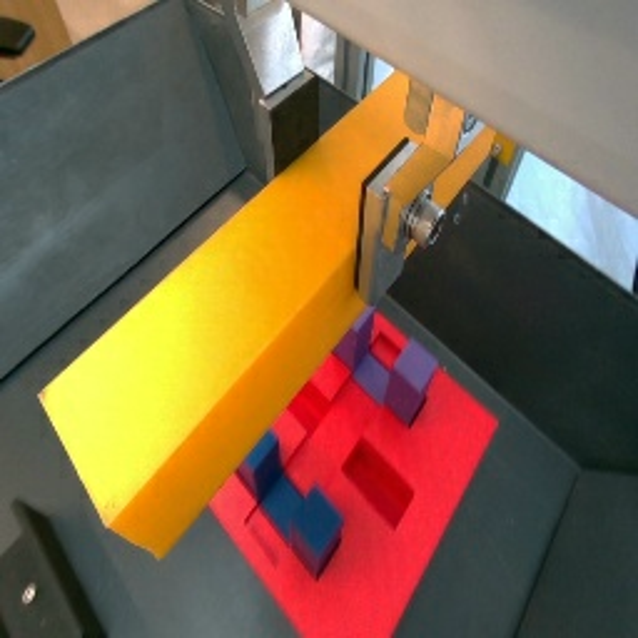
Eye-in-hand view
What's the depth to point 581,238? Answer in m. 0.425
what is distance of the board at 399,477 to the camera
Answer in m. 0.360
Give the depth of point 462,522 relative to the camera. Answer in m. 0.392
I want to know how far point 290,574 is from the camera. Answer in m. 0.323
How far from the camera would you say point 584,228 is? Answer in m. 0.426
